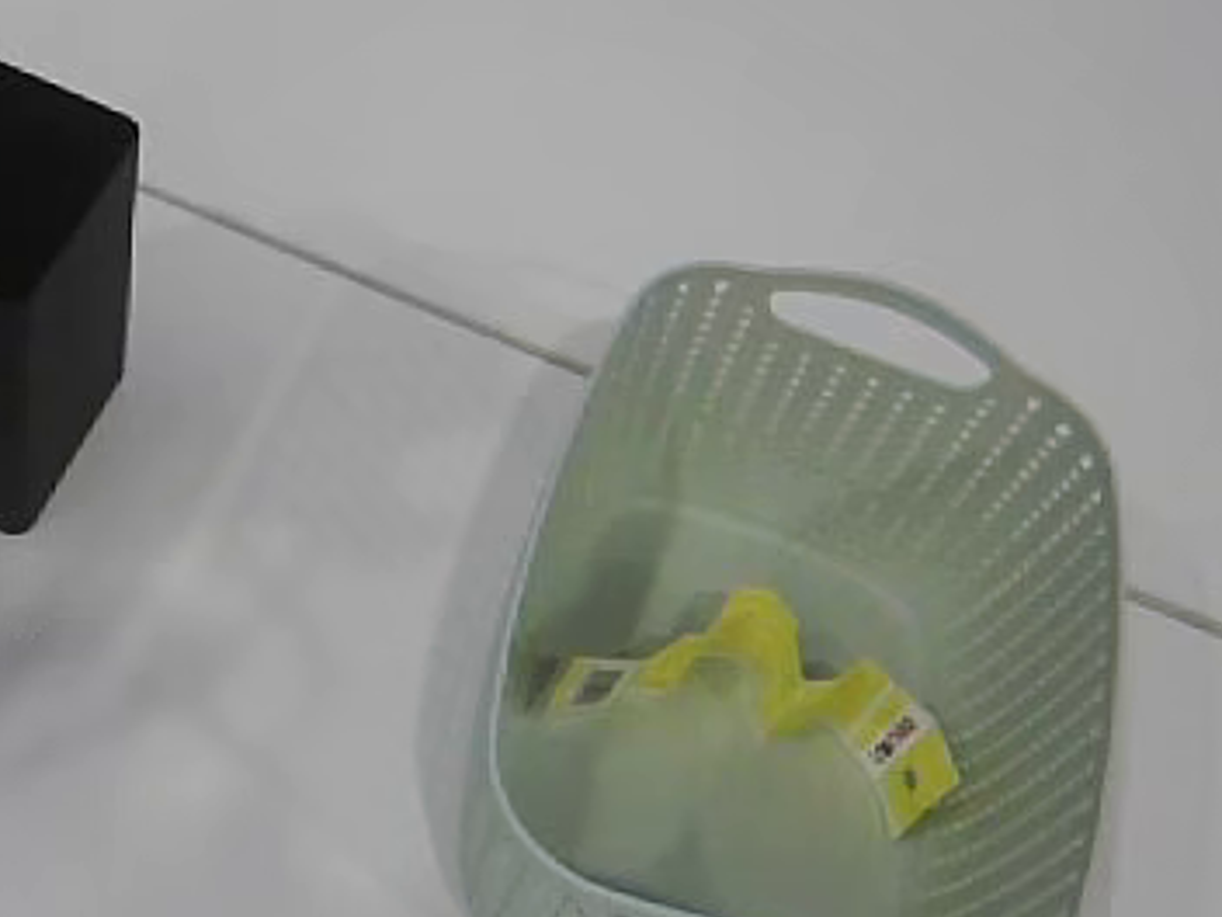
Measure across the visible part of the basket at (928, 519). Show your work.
Physical size ≈ 16.8 cm
Opposite edges: (510, 618), (1113, 712)
Apparent size = √((1113 - 510)² + (712 - 618)²) = 610 px
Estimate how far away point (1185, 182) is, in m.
0.696
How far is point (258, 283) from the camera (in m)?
0.564
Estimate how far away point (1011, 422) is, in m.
0.499
